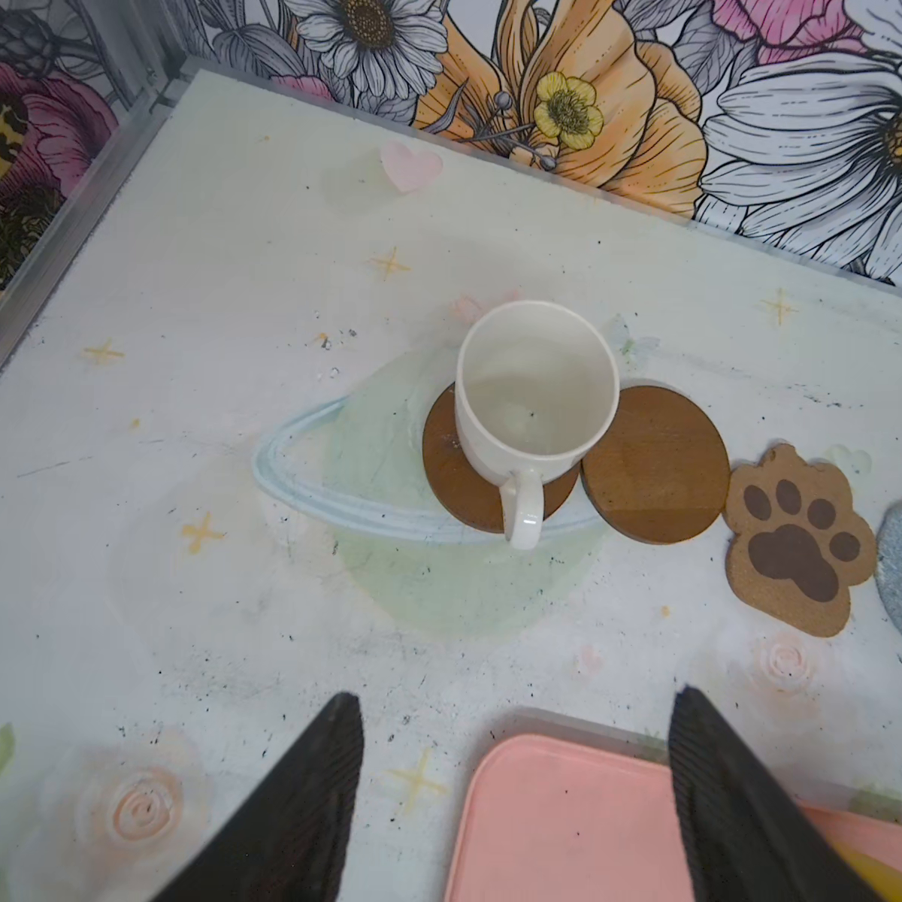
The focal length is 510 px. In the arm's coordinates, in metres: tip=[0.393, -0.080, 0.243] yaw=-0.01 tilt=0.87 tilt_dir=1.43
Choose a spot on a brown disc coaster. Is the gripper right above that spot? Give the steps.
Brown disc coaster: at (449, 475)
Where the gripper would land: (453, 682)
Error right in the picture ~ -0.009 m
Error up in the picture ~ 0.116 m
Picture right, in the arm's axes = (cos(yaw), sin(yaw)) = (cos(-0.01), sin(-0.01)) = (1.000, -0.010)
Picture up, in the arm's axes = (-sin(yaw), cos(yaw)) = (0.010, 1.000)
Move = error right * picture right + error up * picture up = -0.009 * (1.000, -0.010) + 0.116 * (0.010, 1.000) = (-0.008, 0.116) m
Target = tip + move = (0.393, -0.080) + (-0.008, 0.116) = (0.385, 0.036) m
Distance to move = sqrt((-0.008)**2 + 0.116**2) = 0.116 m
Lined up (within 0.02 m)? 0.116 >= 0.02, so no
